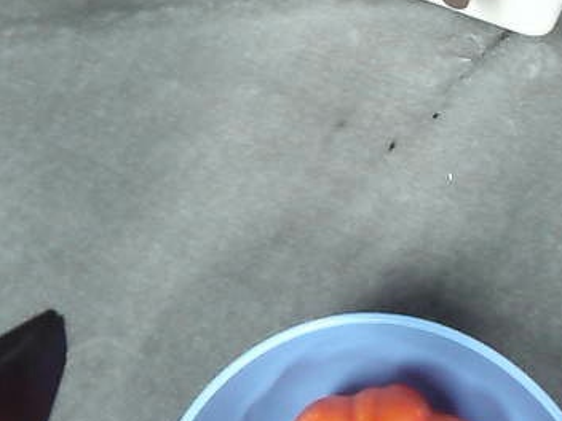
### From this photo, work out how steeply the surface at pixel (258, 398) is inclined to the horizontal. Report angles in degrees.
64

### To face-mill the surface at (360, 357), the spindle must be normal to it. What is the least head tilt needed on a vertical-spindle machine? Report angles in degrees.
59

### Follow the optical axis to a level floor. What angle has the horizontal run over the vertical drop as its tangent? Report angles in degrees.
17

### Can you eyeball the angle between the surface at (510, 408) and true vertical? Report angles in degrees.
20

